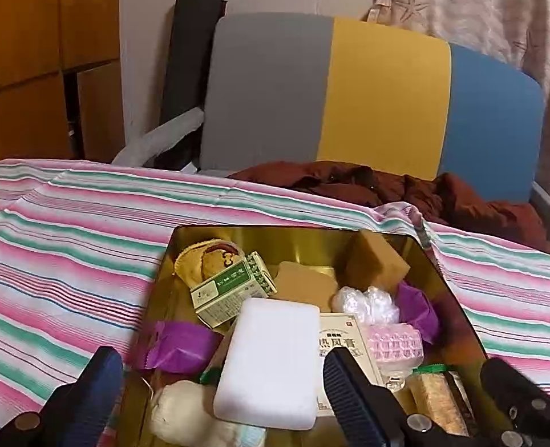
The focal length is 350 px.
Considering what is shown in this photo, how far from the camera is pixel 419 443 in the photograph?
6.6 cm

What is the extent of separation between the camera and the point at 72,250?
0.388 m

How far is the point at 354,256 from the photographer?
0.380 meters

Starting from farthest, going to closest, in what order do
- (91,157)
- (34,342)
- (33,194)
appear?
(91,157), (33,194), (34,342)

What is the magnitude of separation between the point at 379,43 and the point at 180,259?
3.030 feet

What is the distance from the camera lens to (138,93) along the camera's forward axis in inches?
54.55

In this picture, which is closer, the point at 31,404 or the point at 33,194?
the point at 31,404

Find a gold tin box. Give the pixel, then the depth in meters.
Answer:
(451,303), 0.301 meters

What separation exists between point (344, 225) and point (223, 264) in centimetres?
23.4

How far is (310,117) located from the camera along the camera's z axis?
1020mm

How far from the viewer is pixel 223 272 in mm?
310

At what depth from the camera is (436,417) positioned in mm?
217

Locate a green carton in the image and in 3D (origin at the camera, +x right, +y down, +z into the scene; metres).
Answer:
(230,293), at (-0.037, 0.059, 0.291)

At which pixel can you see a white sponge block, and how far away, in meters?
(268, 364), 0.196 meters

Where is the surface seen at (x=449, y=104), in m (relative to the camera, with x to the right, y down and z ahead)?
(0.533, -0.364, 0.929)

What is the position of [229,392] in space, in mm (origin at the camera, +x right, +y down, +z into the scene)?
(-23, 92, 175)

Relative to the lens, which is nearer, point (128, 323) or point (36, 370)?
point (36, 370)

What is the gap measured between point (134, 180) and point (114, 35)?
3.444ft

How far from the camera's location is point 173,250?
346 mm

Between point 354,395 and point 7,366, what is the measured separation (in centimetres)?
30.5
